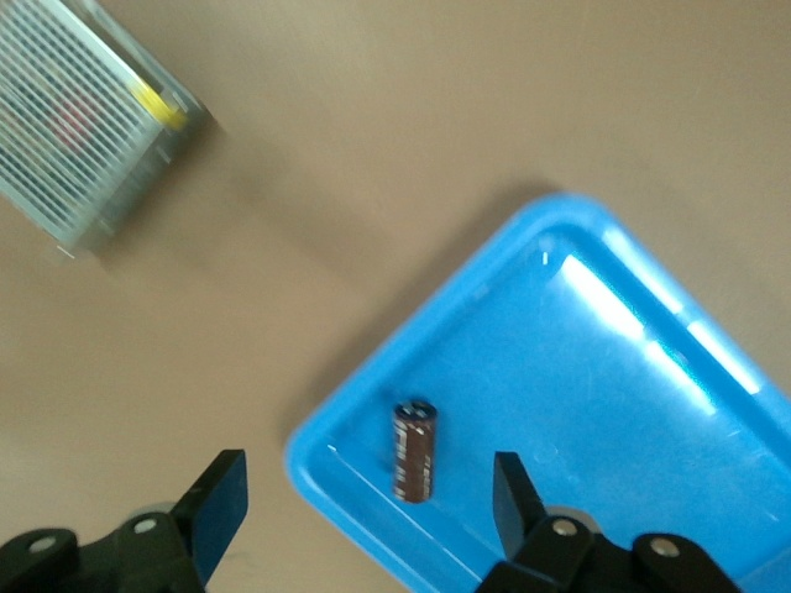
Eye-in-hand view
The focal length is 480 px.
Estimate the left/right move needed to align the gripper with the electrolytic capacitor. I need it in inches. Use signs: + is right. 0.8
Approach-axis distance from fingertips to the electrolytic capacitor, please. I need it in inches. 5.2
